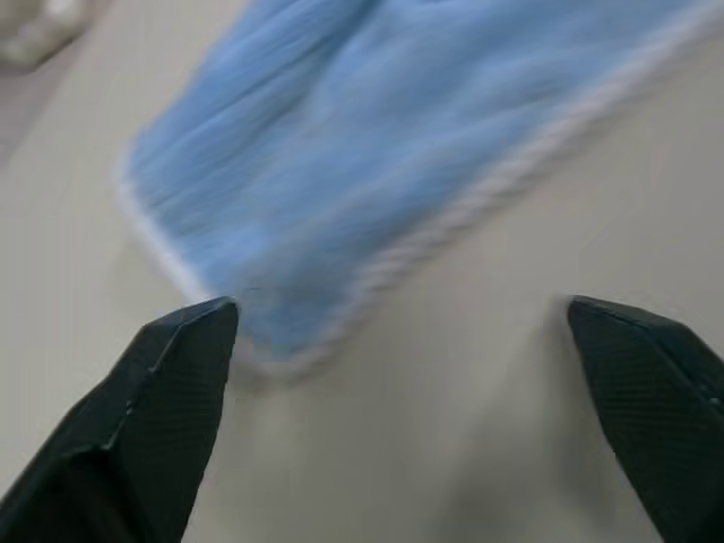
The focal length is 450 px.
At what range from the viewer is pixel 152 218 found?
17.6 cm

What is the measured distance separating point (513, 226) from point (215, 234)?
0.326 feet

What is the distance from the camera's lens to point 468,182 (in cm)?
11.4

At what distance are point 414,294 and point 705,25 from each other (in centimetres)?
8.9

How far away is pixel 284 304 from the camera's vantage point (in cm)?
13.1

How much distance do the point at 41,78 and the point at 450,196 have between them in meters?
0.386

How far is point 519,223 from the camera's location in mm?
108

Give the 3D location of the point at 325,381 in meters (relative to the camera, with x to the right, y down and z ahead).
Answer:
(-0.010, 0.029, 0.119)

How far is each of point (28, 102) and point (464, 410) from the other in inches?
16.11

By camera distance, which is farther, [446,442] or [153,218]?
[153,218]

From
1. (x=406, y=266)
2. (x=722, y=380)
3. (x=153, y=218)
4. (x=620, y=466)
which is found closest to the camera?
(x=722, y=380)

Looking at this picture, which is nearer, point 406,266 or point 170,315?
point 170,315

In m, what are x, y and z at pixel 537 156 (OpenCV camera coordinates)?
(0.043, -0.029, 0.108)

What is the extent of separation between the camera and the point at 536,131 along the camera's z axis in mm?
109

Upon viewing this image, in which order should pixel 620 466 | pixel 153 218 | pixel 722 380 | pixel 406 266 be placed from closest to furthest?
pixel 722 380
pixel 620 466
pixel 406 266
pixel 153 218

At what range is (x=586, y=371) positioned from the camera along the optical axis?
0.089m

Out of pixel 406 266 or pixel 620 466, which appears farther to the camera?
pixel 406 266

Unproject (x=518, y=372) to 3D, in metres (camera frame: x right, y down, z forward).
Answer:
(0.035, 0.022, 0.100)

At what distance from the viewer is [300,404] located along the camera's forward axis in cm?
12.0

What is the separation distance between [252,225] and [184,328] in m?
0.076

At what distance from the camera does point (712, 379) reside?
0.203 feet

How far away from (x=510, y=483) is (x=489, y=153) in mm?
77

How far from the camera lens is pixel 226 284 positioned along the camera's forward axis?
0.145 metres
